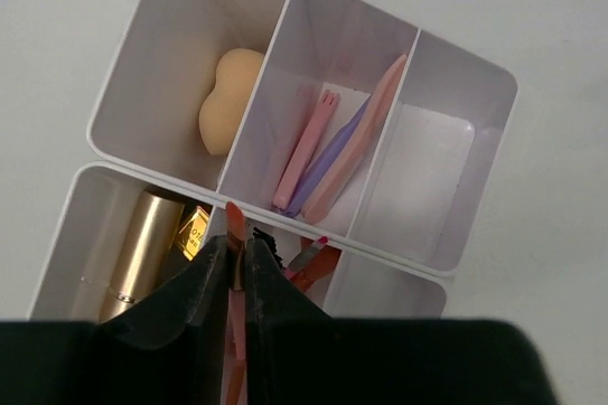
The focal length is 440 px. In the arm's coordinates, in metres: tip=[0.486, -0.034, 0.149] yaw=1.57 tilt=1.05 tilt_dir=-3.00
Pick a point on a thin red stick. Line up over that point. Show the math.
Thin red stick: at (234, 223)
Going straight down, the gripper lands at: (239, 247)
Gap right in the picture ≈ -0.002 m
Gap up in the picture ≈ 0.009 m
Picture right, in the arm's axes = (cos(yaw), sin(yaw)) = (cos(1.57), sin(1.57)) = (0.001, 1.000)
Picture up, in the arm's axes = (-sin(yaw), cos(yaw)) = (-1.000, 0.001)
Move = gap right × picture right + gap up × picture up = -0.002 × (0.001, 1.000) + 0.009 × (-1.000, 0.001) = (-0.009, -0.002) m
Goal = tip + move = (0.486, -0.034) + (-0.009, -0.002) = (0.477, -0.036) m
Distance to move = √((-0.009)² + (-0.002)²) = 0.009 m
Lined up before moving (within 0.02 m)? 0.009 < 0.02, so yes
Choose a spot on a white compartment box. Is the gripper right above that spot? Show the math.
White compartment box: at (159, 35)
Going straight down, the gripper lands at: (239, 247)
Gap right in the picture ≈ -0.036 m
Gap up in the picture ≈ 0.086 m
Picture right, in the arm's axes = (cos(yaw), sin(yaw)) = (cos(1.57), sin(1.57)) = (0.001, 1.000)
Picture up, in the arm's axes = (-sin(yaw), cos(yaw)) = (-1.000, 0.001)
Move = gap right × picture right + gap up × picture up = -0.036 × (0.001, 1.000) + 0.086 × (-1.000, 0.001) = (-0.086, -0.036) m
Goal = tip + move = (0.486, -0.034) + (-0.086, -0.036) = (0.400, -0.070) m
Distance to move = √((-0.086)² + (-0.036)²) = 0.093 m
Lined up (within 0.02 m)? 0.093 ≥ 0.02, so no
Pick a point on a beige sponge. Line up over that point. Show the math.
Beige sponge: at (226, 102)
Going straight down, the gripper lands at: (239, 247)
Gap right in the picture ≈ -0.021 m
Gap up in the picture ≈ 0.074 m
Picture right, in the arm's axes = (cos(yaw), sin(yaw)) = (cos(1.57), sin(1.57)) = (0.001, 1.000)
Picture up, in the arm's axes = (-sin(yaw), cos(yaw)) = (-1.000, 0.001)
Move = gap right × picture right + gap up × picture up = -0.021 × (0.001, 1.000) + 0.074 × (-1.000, 0.001) = (-0.074, -0.021) m
Goal = tip + move = (0.486, -0.034) + (-0.074, -0.021) = (0.412, -0.055) m
Distance to move = √((-0.074)² + (-0.021)²) = 0.077 m
Lined up before moving (within 0.02 m)? 0.077 ≥ 0.02, so no
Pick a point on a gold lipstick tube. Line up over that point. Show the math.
Gold lipstick tube: at (142, 247)
Going straight down, the gripper lands at: (239, 247)
Gap right in the picture ≈ -0.054 m
Gap up in the picture ≈ 0.002 m
Picture right, in the arm's axes = (cos(yaw), sin(yaw)) = (cos(1.57), sin(1.57)) = (0.001, 1.000)
Picture up, in the arm's axes = (-sin(yaw), cos(yaw)) = (-1.000, 0.001)
Move = gap right × picture right + gap up × picture up = -0.054 × (0.001, 1.000) + 0.002 × (-1.000, 0.001) = (-0.002, -0.054) m
Goal = tip + move = (0.486, -0.034) + (-0.002, -0.054) = (0.484, -0.088) m
Distance to move = √((-0.002)² + (-0.054)²) = 0.054 m
Lined up before moving (within 0.02 m)? 0.054 ≥ 0.02, so no
